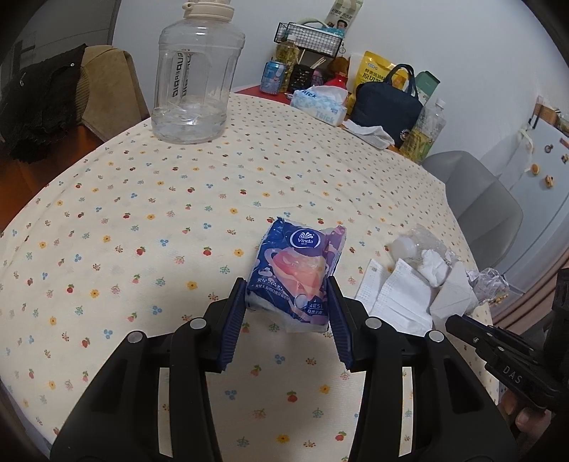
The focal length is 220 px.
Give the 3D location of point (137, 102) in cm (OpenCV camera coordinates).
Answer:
(-33.5, -28.7, 35.5)

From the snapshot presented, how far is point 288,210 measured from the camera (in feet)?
0.77

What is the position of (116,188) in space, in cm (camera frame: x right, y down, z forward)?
(-17.9, -4.2, 18.0)

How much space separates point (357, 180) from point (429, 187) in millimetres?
283

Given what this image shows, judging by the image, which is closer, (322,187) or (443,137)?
(322,187)

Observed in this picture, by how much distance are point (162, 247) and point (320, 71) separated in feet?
2.85

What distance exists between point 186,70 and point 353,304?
299mm

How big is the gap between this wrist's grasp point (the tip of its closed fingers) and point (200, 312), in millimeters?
61

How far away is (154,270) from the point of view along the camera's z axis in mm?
142

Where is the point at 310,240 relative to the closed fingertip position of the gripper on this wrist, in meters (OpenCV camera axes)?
(0.017, -0.027, 0.009)

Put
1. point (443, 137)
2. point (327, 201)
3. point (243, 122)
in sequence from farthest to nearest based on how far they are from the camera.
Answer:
point (443, 137) → point (243, 122) → point (327, 201)

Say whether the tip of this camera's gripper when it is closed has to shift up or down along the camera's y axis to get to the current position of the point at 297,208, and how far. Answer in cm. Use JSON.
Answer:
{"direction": "up", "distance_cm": 5.6}

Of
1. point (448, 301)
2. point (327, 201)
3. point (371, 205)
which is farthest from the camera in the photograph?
point (371, 205)

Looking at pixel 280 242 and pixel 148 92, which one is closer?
pixel 280 242

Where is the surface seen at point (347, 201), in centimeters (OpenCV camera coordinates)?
(8.4, -3.5, 28.1)

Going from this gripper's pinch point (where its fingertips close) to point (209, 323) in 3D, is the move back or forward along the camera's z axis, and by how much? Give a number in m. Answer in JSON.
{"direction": "back", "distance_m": 0.054}

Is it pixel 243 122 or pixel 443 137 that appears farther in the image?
pixel 443 137

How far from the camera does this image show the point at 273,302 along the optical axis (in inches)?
4.49

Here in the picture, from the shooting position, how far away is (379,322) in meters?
0.07

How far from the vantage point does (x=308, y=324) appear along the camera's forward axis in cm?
10.9

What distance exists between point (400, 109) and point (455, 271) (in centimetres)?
59.0

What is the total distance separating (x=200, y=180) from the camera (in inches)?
8.88

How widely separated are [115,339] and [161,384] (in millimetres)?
43

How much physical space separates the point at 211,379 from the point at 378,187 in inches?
13.98

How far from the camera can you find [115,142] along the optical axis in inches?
8.90

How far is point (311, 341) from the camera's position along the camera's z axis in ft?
0.47

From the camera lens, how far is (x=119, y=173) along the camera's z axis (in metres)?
0.20
